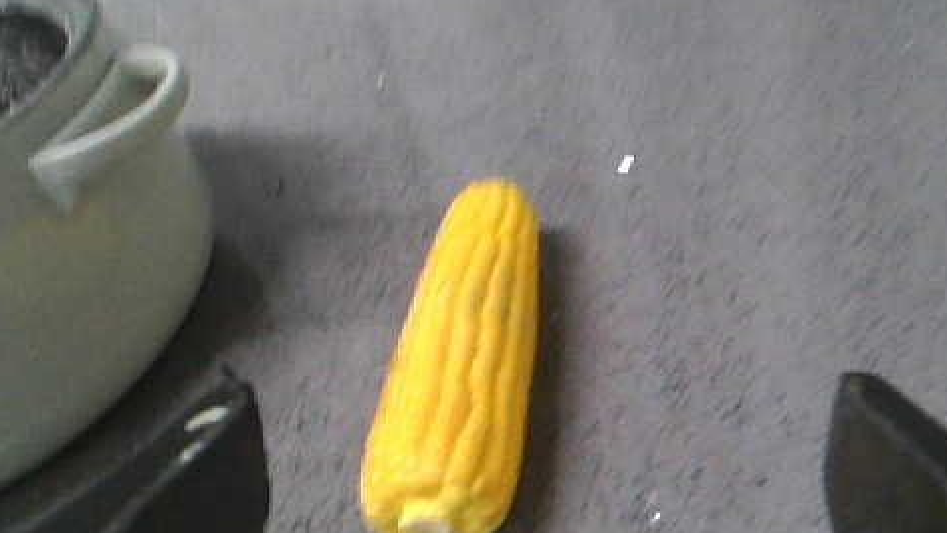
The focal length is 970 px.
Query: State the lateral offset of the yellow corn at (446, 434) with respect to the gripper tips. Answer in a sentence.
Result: The left-right offset of the yellow corn at (446, 434) with respect to the end effector is 2.7 cm to the left.
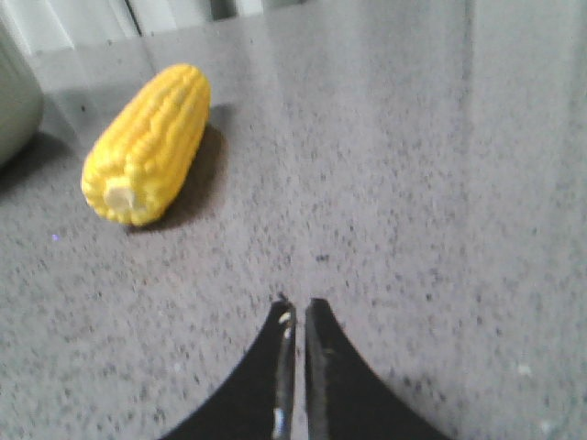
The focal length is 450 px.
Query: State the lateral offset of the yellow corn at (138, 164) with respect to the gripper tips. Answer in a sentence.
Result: The left-right offset of the yellow corn at (138, 164) with respect to the end effector is 7.7 cm to the left.
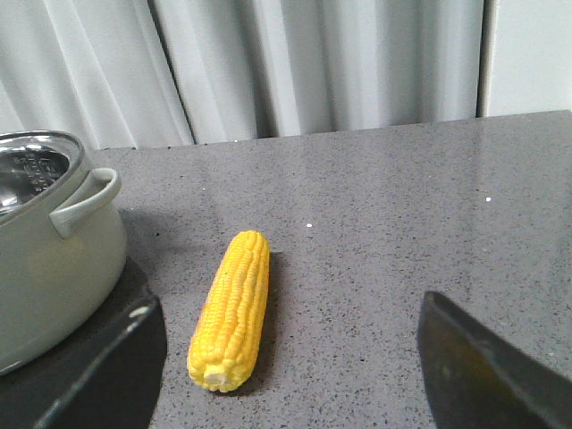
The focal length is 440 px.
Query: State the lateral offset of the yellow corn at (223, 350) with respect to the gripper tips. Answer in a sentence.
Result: The left-right offset of the yellow corn at (223, 350) with respect to the end effector is 4.3 cm to the left.
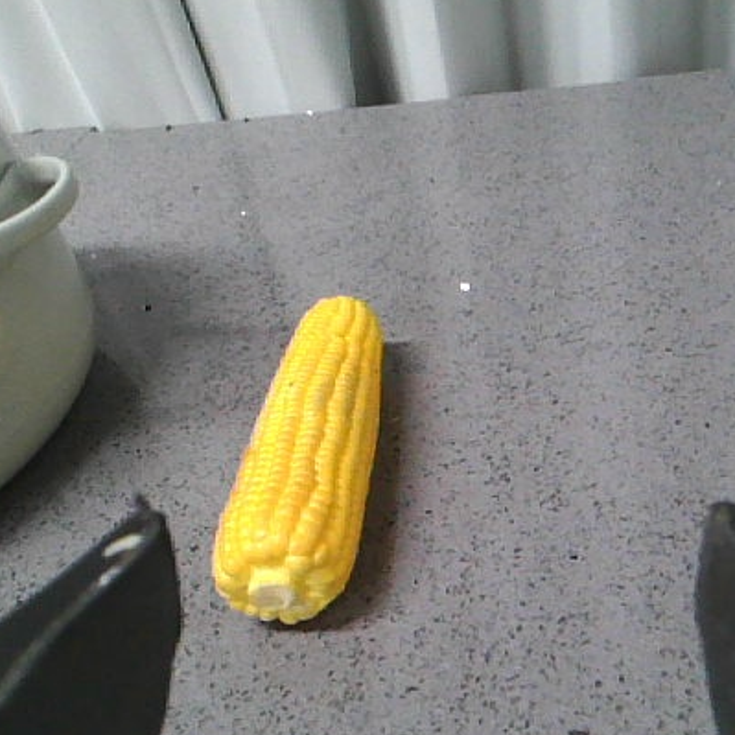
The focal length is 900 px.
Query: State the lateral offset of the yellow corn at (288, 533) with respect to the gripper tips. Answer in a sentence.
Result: The left-right offset of the yellow corn at (288, 533) with respect to the end effector is 4.6 cm to the left.
